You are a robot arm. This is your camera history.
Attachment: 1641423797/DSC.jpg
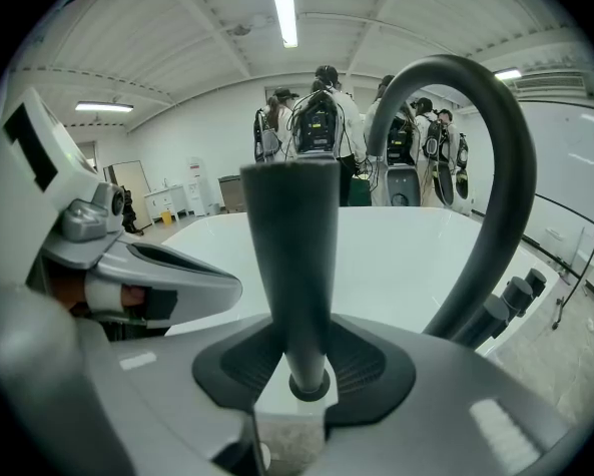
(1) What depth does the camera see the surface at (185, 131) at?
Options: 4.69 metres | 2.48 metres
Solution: 2.48 metres
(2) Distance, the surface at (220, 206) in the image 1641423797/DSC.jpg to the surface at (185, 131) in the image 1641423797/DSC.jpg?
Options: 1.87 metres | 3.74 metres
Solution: 1.87 metres
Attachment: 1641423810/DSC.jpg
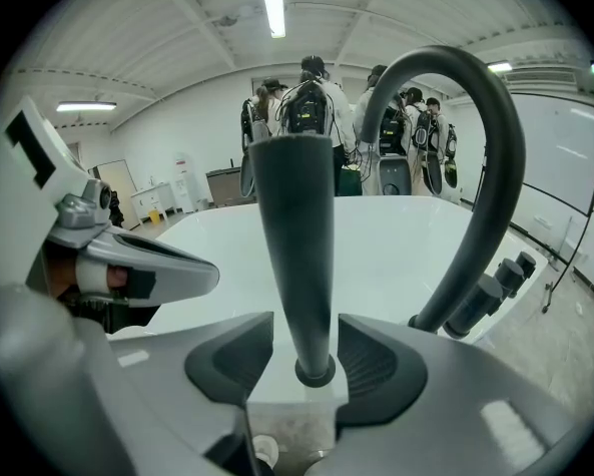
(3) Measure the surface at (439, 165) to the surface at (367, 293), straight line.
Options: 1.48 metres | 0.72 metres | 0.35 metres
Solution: 1.48 metres
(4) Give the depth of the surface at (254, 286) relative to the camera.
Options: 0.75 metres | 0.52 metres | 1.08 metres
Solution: 0.75 metres
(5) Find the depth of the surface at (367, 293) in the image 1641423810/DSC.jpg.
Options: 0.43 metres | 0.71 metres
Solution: 0.71 metres
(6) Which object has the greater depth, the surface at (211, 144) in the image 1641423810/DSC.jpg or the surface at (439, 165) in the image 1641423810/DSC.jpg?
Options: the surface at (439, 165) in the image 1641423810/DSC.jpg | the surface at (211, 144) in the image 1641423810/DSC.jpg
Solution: the surface at (211, 144) in the image 1641423810/DSC.jpg
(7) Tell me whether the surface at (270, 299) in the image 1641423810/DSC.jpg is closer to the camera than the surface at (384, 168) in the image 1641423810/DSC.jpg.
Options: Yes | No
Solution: Yes
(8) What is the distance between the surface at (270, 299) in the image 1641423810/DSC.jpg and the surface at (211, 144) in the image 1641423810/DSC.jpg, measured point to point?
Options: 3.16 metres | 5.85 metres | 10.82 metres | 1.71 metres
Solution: 3.16 metres
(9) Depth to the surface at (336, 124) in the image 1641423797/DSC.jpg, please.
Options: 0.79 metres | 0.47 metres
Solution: 0.79 metres
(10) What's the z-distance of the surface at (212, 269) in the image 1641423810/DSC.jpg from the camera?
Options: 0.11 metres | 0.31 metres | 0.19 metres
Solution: 0.11 metres
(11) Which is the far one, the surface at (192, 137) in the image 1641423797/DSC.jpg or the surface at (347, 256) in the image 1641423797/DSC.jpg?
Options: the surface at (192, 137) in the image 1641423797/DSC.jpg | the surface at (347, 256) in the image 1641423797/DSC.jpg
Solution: the surface at (192, 137) in the image 1641423797/DSC.jpg
